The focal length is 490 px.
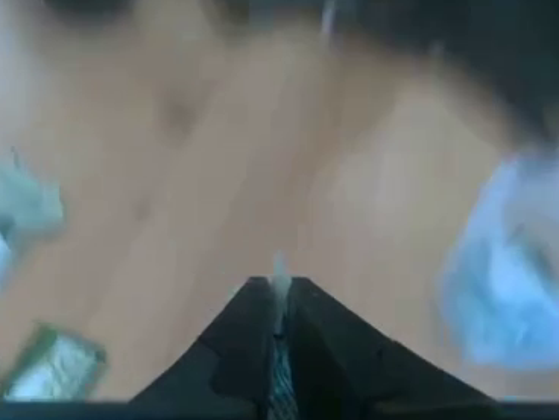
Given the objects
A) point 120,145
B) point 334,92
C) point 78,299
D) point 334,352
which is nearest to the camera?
point 334,352

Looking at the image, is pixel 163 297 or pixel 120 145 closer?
pixel 163 297

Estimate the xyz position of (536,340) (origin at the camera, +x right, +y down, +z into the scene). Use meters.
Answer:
(0.130, 0.066, 0.264)

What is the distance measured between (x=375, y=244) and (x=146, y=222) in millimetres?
151

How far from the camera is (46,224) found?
0.28 metres

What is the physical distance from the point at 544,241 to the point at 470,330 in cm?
7.3

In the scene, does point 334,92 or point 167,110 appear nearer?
point 167,110

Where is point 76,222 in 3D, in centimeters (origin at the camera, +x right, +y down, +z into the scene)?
(-12.5, 0.8, 29.3)

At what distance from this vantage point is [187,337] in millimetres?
265

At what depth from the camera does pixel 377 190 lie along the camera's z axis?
36.8cm

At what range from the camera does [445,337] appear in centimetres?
30.4

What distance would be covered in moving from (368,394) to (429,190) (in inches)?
13.13

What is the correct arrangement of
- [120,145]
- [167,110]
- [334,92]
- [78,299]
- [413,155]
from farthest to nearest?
[334,92]
[413,155]
[167,110]
[120,145]
[78,299]

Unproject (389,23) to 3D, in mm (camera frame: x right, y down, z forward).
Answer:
(103, -178, 494)

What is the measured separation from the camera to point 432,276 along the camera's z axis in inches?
12.98

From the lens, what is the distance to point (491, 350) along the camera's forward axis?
291 millimetres

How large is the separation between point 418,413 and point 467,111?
43.4 centimetres

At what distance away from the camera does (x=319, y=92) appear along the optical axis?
1.393 feet

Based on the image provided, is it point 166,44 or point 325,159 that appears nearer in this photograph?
point 325,159

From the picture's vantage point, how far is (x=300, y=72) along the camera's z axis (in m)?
0.44

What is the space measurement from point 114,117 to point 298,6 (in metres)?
0.24

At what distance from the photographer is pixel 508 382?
29.5 cm

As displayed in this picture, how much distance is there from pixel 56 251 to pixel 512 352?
264 mm
